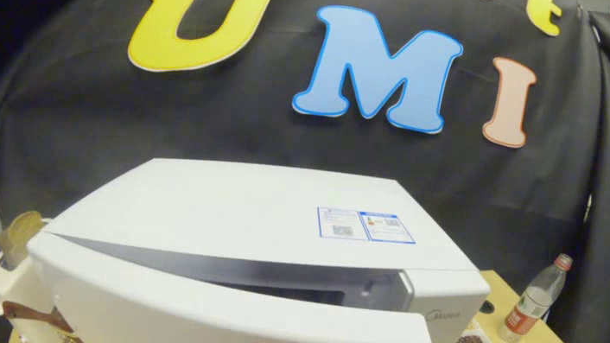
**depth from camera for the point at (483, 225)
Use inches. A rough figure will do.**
25 in

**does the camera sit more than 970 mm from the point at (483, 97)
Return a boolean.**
False

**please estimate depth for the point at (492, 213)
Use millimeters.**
634 mm

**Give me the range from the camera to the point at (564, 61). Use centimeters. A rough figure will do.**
54 cm

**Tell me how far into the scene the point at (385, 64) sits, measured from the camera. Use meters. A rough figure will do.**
0.56 m

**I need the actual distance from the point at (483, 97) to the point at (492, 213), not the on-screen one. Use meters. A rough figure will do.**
0.37 m

